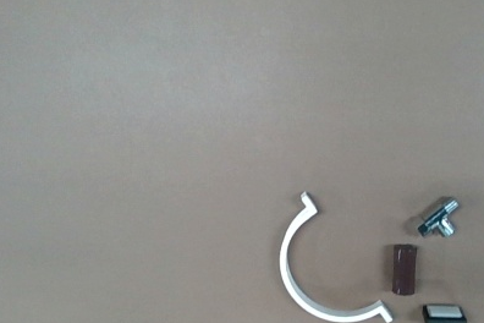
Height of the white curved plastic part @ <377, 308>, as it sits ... 0.8 inches.
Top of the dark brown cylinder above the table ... 0.9 inches.
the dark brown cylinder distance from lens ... 23.3 inches.
